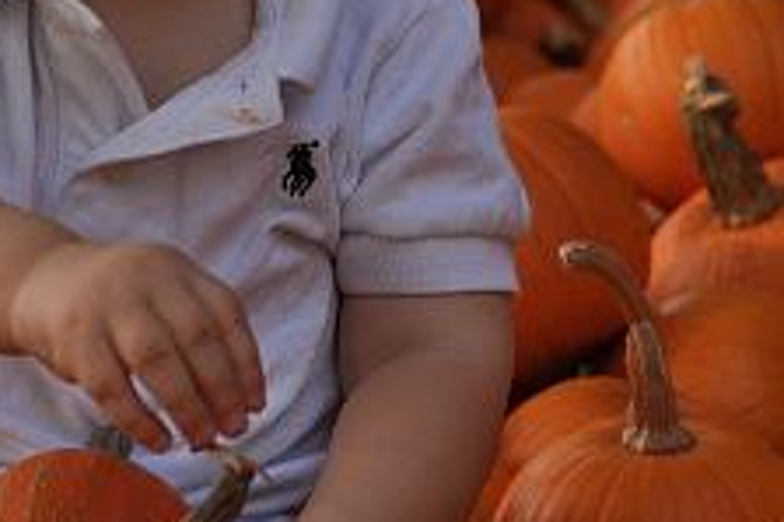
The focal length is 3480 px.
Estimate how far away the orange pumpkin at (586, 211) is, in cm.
336.3
